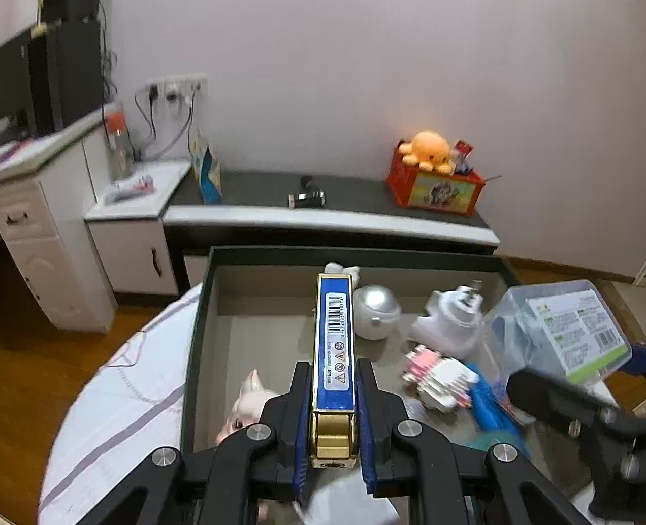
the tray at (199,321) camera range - 18.8 centimeters
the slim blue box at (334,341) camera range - 11.4 centimeters
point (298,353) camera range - 23.5 centimeters
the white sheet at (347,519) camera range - 12.5 centimeters
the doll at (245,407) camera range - 15.4 centimeters
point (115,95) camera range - 88.5 centimeters
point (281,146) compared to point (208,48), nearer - Point (208,48)
